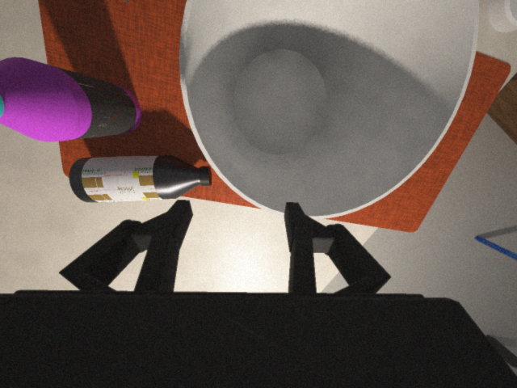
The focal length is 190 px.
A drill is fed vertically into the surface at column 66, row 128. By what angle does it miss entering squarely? 59 deg.
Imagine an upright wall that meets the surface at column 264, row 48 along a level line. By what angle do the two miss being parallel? 14 deg.
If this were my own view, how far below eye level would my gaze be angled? 68 deg.
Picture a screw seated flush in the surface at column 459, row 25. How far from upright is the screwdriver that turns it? 88 deg.
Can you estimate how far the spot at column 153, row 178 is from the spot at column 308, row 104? 0.251 meters.
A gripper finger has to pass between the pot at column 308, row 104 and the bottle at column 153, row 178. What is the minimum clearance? 0.056 meters.
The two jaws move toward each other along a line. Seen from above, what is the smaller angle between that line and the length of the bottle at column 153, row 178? 2 deg.
